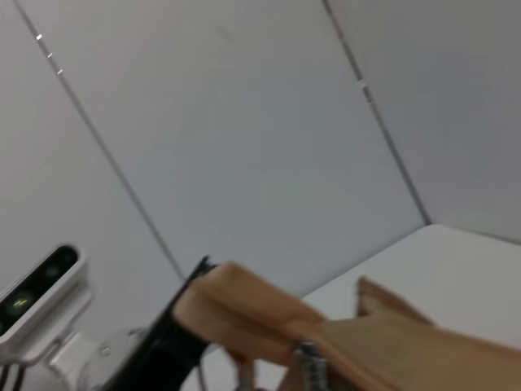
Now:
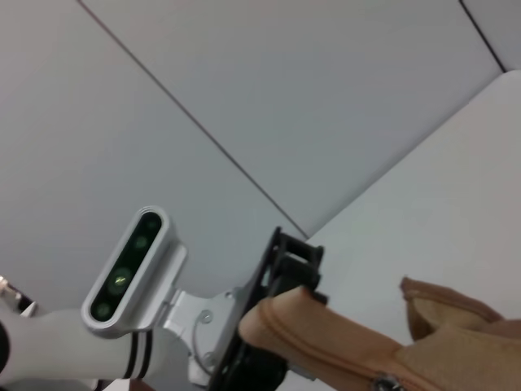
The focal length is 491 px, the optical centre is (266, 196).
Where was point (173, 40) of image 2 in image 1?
[139, 129]
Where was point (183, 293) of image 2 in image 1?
[78, 335]
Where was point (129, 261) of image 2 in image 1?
[35, 285]
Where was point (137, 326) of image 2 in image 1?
[23, 356]
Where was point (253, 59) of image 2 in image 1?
[209, 162]
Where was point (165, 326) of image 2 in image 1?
[53, 361]
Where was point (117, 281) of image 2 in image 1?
[17, 303]
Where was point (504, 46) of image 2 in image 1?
[430, 201]
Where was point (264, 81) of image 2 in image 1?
[215, 185]
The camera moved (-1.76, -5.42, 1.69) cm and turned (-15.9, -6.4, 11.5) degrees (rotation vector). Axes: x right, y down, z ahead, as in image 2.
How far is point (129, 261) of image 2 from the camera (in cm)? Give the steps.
In image 1: (35, 285)
Lens distortion: small
Without the rotation = (35, 285) rotated by (15.9, 6.4, -11.5) degrees = (110, 184)
Parallax in y = 184 - 261 = -77 px
Pixels from centre = 184 - 196 = -12 px
Depth = (focal length · move down - pixels from centre · move ahead) / parallax = (491 · (-5.42) - (-12) · 1.69) / (-77) = (-2661.22 - (-20.28)) / (-77) = -2640.94 / (-77) = 34.3 cm
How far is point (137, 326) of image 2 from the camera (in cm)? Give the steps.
In image 1: (23, 356)
Lens distortion: small
Without the rotation = (23, 356) rotated by (15.9, 6.4, -11.5) degrees = (119, 246)
Parallax in y = 246 - 326 = -80 px
Pixels from centre = 246 - 196 = 50 px
Depth = (focal length · move down - pixels from centre · move ahead) / parallax = (491 · (-5.42) - 50 · 1.69) / (-80) = (-2661.22 - 84.5) / (-80) = -2745.72 / (-80) = 34.3 cm
